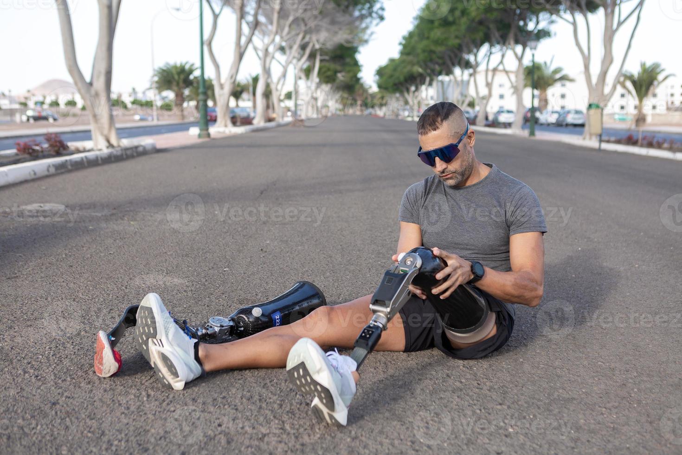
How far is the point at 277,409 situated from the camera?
8.63 ft

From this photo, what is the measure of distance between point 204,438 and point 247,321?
89 cm

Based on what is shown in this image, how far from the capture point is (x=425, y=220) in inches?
126

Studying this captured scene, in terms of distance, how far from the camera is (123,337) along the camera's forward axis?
3428mm

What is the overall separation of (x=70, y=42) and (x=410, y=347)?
1273 cm

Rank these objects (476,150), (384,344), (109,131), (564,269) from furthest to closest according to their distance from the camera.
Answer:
1. (476,150)
2. (109,131)
3. (564,269)
4. (384,344)

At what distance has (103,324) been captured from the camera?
3.66 metres

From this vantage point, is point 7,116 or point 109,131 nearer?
point 109,131

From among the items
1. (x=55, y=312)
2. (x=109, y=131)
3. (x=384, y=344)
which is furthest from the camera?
(x=109, y=131)

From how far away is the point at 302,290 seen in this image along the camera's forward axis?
347cm

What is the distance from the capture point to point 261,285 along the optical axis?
4.53 meters

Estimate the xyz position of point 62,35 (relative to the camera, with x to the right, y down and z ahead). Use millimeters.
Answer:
(-5861, -4026, 13414)

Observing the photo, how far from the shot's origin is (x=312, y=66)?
72438 mm

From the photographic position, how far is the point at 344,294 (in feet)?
14.3

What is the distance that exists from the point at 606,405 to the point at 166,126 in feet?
151

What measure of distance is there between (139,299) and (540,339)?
8.21 ft

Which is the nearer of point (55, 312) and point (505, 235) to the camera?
point (505, 235)

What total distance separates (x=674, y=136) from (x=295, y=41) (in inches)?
1239

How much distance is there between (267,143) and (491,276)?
19524mm

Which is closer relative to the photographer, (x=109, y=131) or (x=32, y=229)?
(x=32, y=229)

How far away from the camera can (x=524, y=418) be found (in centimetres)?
260

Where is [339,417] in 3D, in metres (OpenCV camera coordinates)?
(-0.01, 0.71, 2.38)

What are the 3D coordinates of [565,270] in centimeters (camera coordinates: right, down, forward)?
(181, 35, 515)
